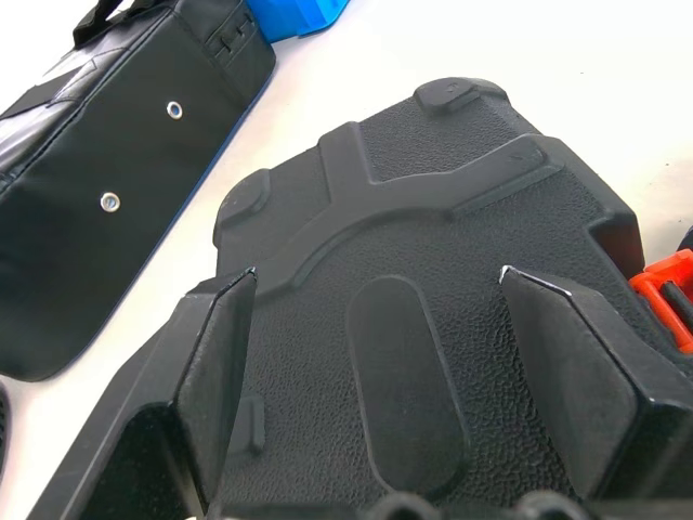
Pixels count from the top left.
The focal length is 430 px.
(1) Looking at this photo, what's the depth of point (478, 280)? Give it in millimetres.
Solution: I'd say 116 millimetres.
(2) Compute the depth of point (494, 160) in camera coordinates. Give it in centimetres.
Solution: 13.8 centimetres from the camera.
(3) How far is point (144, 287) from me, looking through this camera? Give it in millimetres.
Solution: Looks like 298 millimetres.
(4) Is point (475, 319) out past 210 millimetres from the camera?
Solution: No
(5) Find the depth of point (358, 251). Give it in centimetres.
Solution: Its depth is about 14.5 centimetres.
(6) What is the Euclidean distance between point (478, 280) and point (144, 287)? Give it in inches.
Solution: Roughly 10.0 inches.
